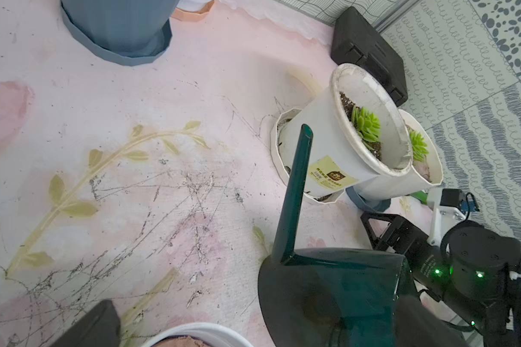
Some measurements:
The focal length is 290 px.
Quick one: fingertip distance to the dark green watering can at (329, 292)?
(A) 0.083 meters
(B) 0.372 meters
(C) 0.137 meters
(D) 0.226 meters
(D) 0.226 meters
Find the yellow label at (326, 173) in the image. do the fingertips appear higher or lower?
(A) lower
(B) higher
(A) lower
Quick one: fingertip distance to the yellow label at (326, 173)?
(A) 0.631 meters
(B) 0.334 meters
(B) 0.334 meters
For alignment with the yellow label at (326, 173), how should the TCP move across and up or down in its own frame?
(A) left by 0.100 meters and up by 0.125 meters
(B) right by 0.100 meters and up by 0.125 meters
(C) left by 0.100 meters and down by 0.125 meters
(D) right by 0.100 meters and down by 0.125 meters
(D) right by 0.100 meters and down by 0.125 meters
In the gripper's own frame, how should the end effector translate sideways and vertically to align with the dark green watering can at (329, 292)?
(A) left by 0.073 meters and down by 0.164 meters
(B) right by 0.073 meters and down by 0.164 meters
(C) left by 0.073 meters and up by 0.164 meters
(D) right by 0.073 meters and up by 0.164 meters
(B) right by 0.073 meters and down by 0.164 meters
